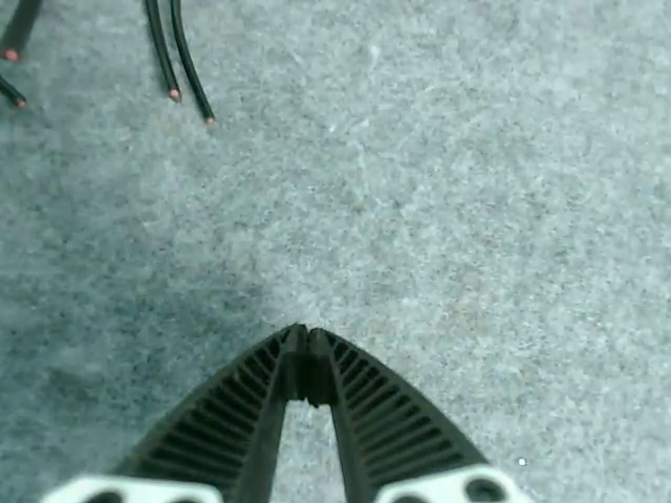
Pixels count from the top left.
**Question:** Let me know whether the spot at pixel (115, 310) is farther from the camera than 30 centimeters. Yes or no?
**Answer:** No

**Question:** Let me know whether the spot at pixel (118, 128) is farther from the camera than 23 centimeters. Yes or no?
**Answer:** No

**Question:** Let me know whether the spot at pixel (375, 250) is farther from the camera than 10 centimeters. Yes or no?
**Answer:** Yes

